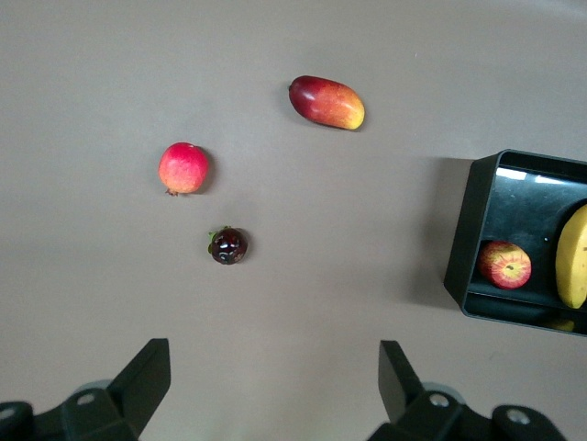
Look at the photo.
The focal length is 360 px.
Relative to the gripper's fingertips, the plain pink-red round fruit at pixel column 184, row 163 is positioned 15.9 cm to the left, 12.2 cm up and 38.4 cm forward.
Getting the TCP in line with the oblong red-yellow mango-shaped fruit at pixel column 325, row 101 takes 5.2 cm to the right and 21.1 cm up.
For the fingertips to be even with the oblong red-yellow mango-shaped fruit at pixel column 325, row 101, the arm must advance 37.8 cm.
